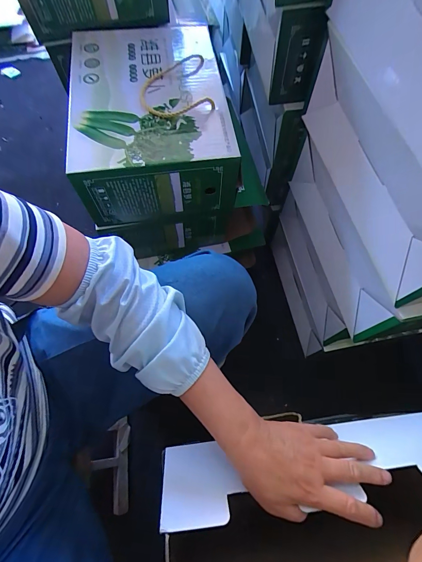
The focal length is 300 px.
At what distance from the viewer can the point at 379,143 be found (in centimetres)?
34.3

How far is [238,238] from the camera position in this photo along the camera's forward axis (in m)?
0.714

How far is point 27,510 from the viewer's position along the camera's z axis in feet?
1.199

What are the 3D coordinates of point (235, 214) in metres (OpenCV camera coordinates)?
(0.059, -0.160, 0.715)

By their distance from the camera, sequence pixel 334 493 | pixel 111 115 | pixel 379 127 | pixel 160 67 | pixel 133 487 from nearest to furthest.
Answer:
pixel 334 493
pixel 379 127
pixel 111 115
pixel 160 67
pixel 133 487

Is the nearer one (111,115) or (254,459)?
(254,459)

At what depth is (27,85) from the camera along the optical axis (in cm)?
112.8

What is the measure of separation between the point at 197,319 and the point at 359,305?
272mm

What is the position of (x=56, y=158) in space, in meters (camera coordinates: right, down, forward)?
(-0.530, -0.420, 1.026)

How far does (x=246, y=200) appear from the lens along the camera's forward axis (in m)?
0.631

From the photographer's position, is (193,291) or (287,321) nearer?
(193,291)

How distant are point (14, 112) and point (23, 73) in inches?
8.59

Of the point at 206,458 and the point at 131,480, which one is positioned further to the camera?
the point at 131,480

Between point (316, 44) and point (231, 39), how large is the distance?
0.645 m

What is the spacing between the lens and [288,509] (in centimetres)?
29.8

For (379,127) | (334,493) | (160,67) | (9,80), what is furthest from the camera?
(9,80)

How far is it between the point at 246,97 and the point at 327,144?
456 mm

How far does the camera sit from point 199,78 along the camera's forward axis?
516 mm

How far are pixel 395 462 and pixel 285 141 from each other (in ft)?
1.799

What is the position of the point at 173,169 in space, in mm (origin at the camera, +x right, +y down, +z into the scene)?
(-57, -169, 454)

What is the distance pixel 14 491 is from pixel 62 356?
0.484 feet

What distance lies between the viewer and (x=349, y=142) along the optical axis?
404 millimetres

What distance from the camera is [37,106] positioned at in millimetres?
1016
